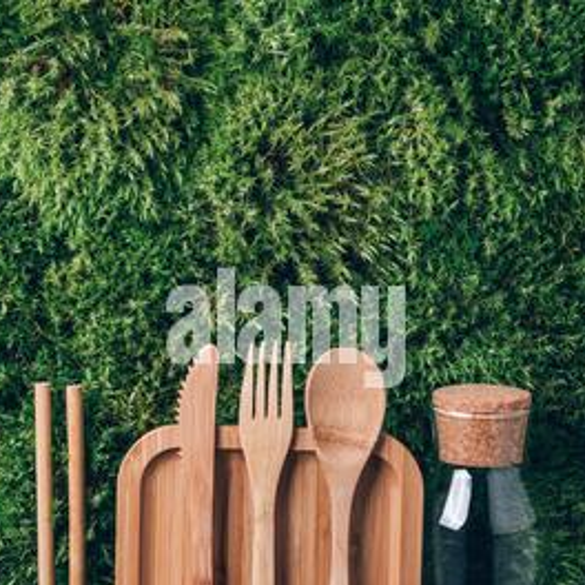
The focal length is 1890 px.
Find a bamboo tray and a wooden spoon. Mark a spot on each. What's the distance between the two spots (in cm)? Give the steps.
Bamboo tray: pixel (295, 555), depth: about 91.3 cm
Wooden spoon: pixel (342, 464), depth: about 89.5 cm
Offset across the image: about 5.0 cm
Depth offset = 91.3 - 89.5 = 1.8 cm
Distance = sqrt(offset across the image^2 + depth offset^2) = sqrt(5.0^2 + 1.8^2) = 5.3 cm
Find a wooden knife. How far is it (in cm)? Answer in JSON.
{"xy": [200, 504], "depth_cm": 89.9}
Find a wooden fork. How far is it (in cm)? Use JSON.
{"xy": [262, 484], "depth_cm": 89.8}
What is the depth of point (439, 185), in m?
0.93
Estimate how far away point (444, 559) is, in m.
0.89
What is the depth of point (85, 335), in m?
0.94
